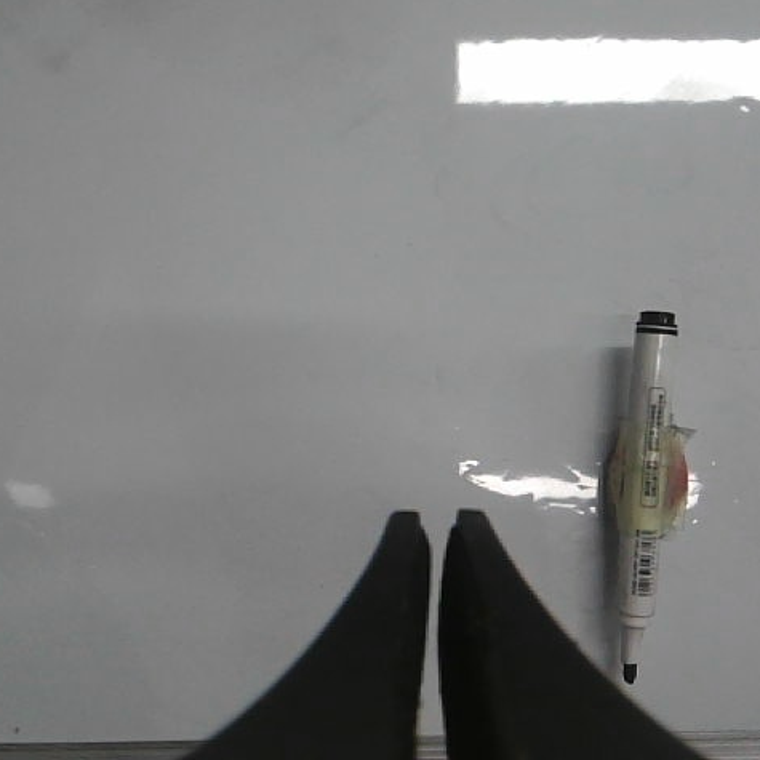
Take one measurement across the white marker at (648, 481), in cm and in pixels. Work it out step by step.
Physical size ≈ 11.6 cm
Edge pixels: (648, 312), (648, 624)
Apparent size = 624 - 312 = 312 px
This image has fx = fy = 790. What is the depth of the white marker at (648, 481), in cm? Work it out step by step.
Distance = focal length · physical size / apparent size = 790 · 11.6 / 312 = 29.4 cm
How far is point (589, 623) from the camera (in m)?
0.313
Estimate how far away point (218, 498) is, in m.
0.312
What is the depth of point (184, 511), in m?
0.312
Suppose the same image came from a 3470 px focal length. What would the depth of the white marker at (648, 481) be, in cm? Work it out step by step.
Distance = focal length · physical size / apparent size = 3470 · 11.6 / 312 = 129.0 cm
